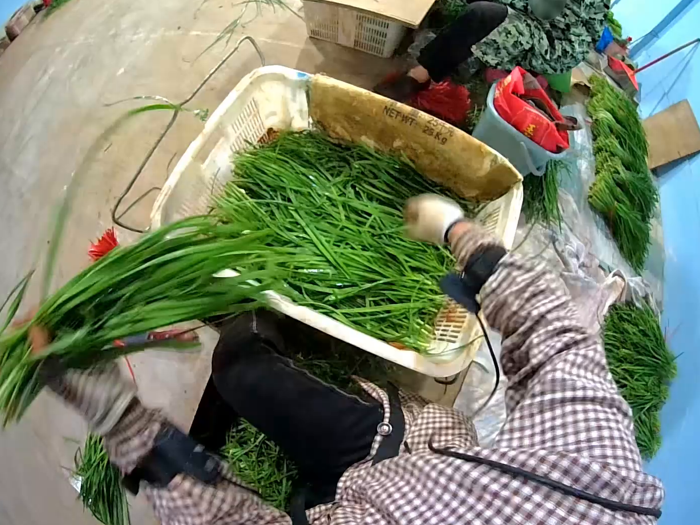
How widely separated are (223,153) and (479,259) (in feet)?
1.969

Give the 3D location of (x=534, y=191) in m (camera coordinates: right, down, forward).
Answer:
(0.678, -0.266, 0.976)

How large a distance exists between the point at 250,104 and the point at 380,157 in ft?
1.163

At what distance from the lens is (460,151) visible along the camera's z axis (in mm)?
597

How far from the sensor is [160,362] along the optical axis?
52.0cm

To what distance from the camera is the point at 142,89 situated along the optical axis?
1003 millimetres

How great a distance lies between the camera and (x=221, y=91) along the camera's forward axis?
1042mm

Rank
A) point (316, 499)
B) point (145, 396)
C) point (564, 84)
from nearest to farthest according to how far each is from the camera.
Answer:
1. point (316, 499)
2. point (145, 396)
3. point (564, 84)

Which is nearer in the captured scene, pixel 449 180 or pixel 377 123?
pixel 377 123

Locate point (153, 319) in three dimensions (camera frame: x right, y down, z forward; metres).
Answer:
(-0.183, 0.051, 0.243)

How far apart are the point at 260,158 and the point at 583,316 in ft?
4.012

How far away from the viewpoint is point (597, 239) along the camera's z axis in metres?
0.987

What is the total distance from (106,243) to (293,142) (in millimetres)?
542

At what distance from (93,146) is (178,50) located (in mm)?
599

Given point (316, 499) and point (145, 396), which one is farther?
point (145, 396)

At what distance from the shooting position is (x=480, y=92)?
3.452 ft

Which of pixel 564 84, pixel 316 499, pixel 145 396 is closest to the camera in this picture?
pixel 316 499

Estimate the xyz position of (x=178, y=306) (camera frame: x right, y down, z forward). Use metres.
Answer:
(-0.166, 0.042, 0.265)

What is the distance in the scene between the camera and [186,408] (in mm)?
508

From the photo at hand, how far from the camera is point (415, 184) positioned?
2.480 feet

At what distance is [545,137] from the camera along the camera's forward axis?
714mm

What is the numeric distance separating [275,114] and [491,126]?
0.622 metres

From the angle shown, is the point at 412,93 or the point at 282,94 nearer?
the point at 282,94
